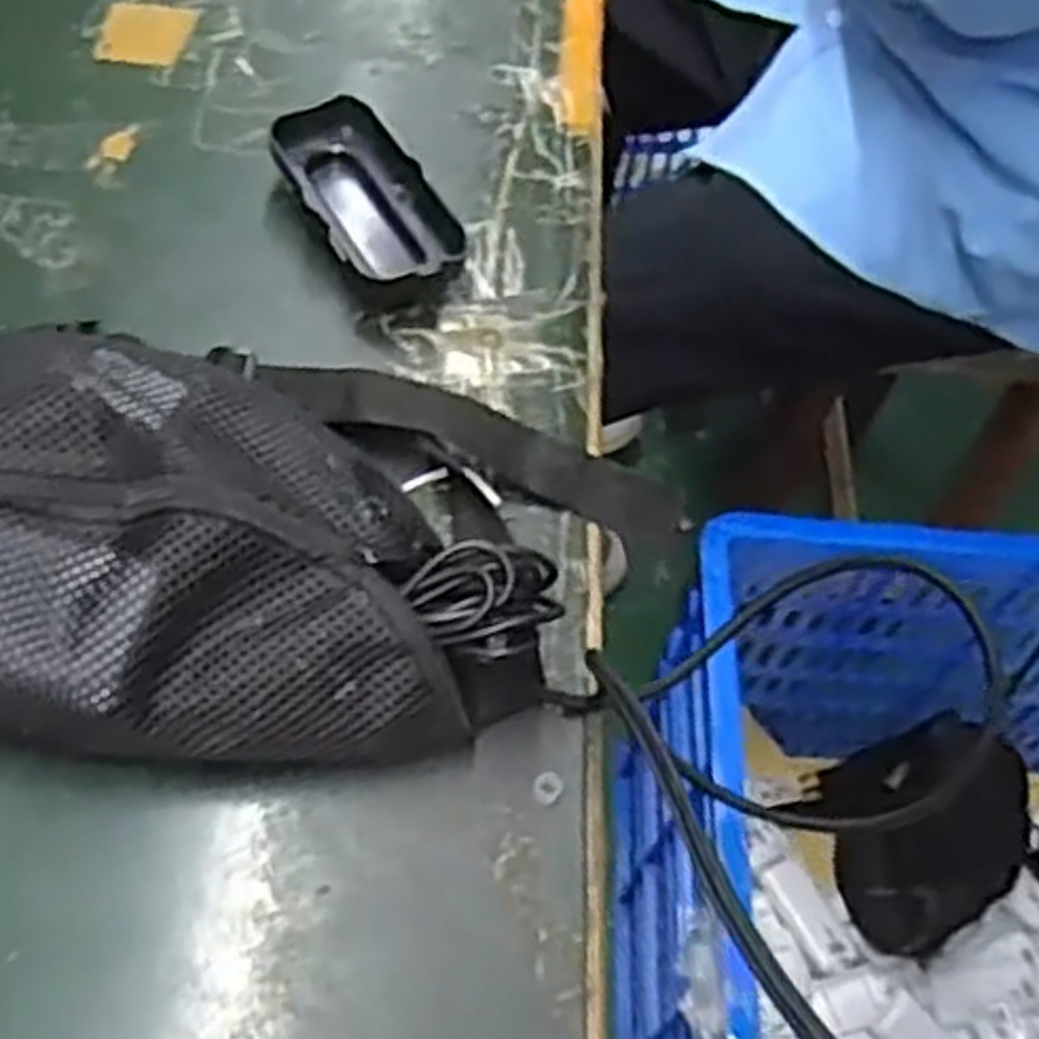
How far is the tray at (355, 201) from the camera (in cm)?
55.1
